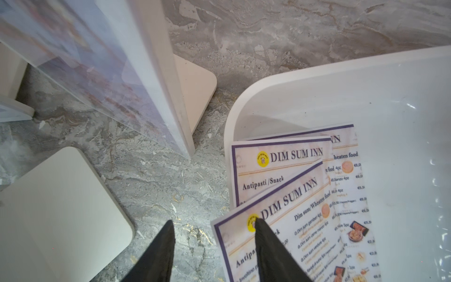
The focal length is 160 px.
To aim the arm at the white rounded tray located at (268,97), jog it 0.046 meters right and 0.055 meters up.
The remaining forward travel before the fingers are even with the white rounded tray located at (268,97) is 0.082 meters.
